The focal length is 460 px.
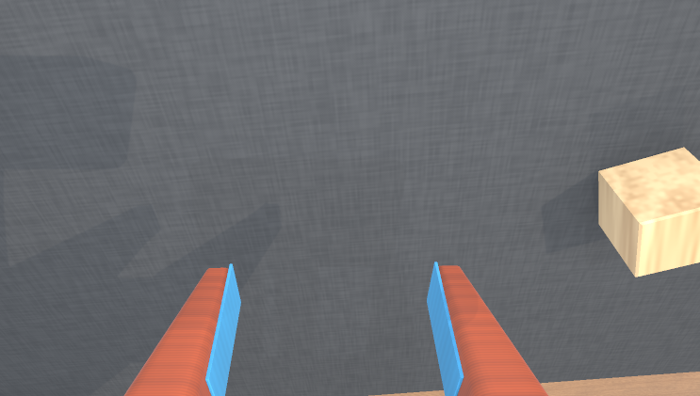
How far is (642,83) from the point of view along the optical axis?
6.39 inches

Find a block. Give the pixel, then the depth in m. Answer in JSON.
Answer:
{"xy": [664, 212], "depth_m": 0.163}

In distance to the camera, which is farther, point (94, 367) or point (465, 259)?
point (94, 367)

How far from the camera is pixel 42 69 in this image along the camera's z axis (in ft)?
0.47

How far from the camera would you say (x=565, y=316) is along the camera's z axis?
0.825ft

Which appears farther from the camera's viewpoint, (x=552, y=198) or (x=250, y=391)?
(x=250, y=391)

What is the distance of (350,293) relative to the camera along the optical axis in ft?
0.75

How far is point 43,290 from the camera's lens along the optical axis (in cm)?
21.4

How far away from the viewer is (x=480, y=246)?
21.2 centimetres

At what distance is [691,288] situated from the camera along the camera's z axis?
0.791 feet

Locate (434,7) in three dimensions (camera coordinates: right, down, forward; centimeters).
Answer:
(2.6, -5.8, 14.0)

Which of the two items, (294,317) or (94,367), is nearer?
(294,317)

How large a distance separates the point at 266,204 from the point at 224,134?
0.04m

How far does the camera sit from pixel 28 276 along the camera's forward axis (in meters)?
0.21

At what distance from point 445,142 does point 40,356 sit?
0.800 feet

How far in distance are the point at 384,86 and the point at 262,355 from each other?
0.572 ft

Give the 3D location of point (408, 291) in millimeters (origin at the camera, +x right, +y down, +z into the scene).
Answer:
(29, 46, 230)

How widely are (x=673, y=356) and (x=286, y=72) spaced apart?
28.5 centimetres
